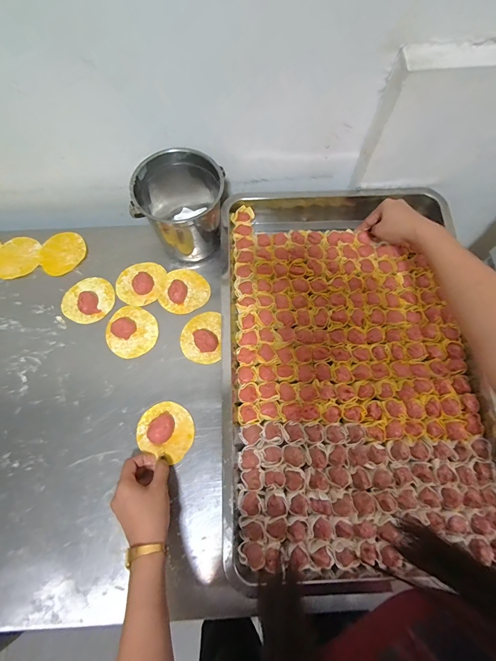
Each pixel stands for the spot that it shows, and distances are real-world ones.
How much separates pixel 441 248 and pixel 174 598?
55.4cm

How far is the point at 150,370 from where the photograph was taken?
0.526 m

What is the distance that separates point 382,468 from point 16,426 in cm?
52.0

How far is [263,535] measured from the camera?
0.428 metres

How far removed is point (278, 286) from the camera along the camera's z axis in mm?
542

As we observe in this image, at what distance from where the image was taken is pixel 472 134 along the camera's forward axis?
49.1 cm

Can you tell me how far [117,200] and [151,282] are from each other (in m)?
0.180

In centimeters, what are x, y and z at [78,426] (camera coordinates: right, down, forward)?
(-24.8, 14.0, 49.2)

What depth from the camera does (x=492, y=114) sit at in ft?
1.514

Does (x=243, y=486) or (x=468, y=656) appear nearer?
(x=468, y=656)

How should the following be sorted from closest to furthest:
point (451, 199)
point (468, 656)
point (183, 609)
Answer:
1. point (468, 656)
2. point (183, 609)
3. point (451, 199)

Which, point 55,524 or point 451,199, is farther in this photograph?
point 451,199

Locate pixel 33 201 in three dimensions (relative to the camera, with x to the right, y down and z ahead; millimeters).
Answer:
(-363, -219, 570)

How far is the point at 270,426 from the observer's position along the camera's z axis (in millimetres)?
471

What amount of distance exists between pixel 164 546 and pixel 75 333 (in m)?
0.343

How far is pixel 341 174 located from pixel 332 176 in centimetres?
1.7

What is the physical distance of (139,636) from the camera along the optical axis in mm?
309

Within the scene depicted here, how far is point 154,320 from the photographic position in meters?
0.553

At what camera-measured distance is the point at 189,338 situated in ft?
1.778

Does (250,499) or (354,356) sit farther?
(354,356)

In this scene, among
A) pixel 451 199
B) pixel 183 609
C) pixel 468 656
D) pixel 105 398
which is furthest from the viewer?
pixel 451 199

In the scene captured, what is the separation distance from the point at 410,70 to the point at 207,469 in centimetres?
57.2

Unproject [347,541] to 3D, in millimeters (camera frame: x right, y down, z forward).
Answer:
(126, 268, 427)
